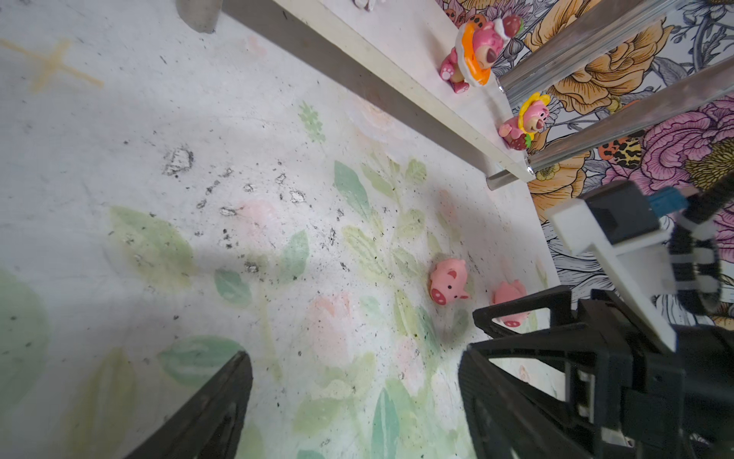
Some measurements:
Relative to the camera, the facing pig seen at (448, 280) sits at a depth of 0.25 m.
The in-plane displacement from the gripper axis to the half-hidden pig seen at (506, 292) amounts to 0.19 m to the right and 0.13 m down.
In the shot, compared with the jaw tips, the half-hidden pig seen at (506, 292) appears higher.
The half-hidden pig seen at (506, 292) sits 0.30 m from the gripper's fingertips.
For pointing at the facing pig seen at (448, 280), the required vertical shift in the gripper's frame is down.
